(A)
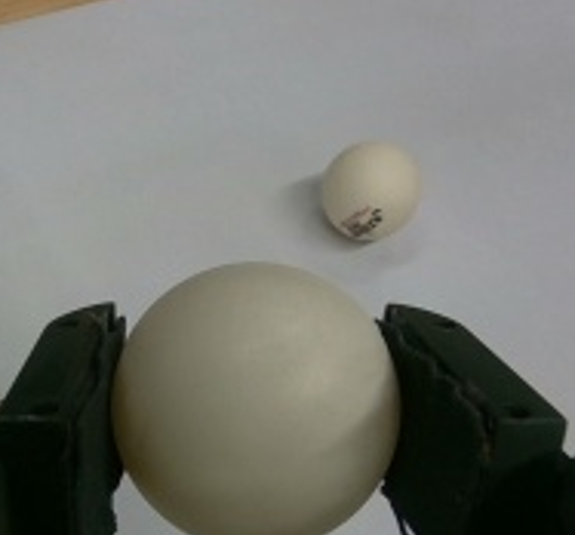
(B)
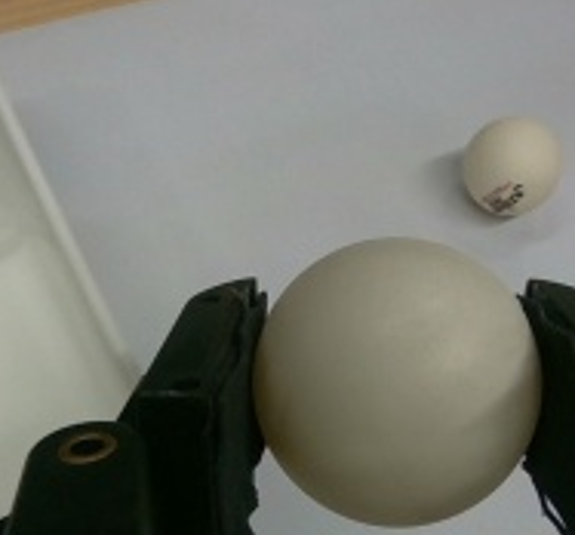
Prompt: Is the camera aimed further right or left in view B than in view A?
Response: Left.

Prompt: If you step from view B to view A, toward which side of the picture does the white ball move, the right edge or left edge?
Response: Left edge.

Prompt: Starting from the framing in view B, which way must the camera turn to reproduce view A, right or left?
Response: Right.

